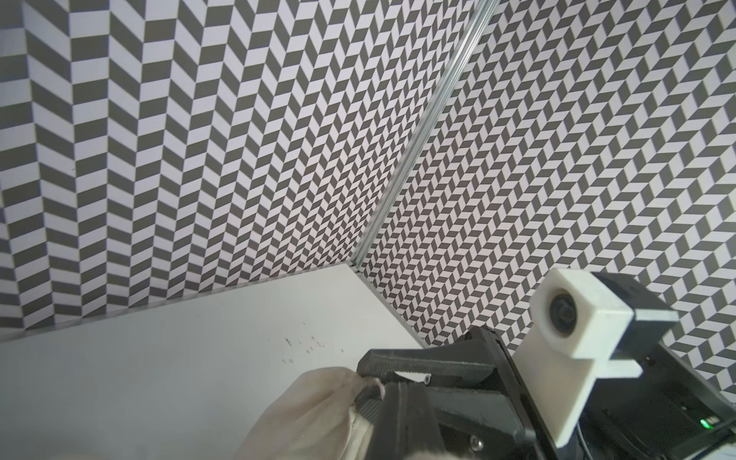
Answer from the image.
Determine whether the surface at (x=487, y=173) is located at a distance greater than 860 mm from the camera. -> nope
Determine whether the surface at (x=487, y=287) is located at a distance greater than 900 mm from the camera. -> nope
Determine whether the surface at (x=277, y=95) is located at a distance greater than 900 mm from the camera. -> nope
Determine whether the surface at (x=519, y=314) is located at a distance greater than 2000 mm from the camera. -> nope
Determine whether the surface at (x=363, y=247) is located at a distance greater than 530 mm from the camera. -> yep
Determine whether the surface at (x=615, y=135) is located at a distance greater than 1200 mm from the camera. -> nope
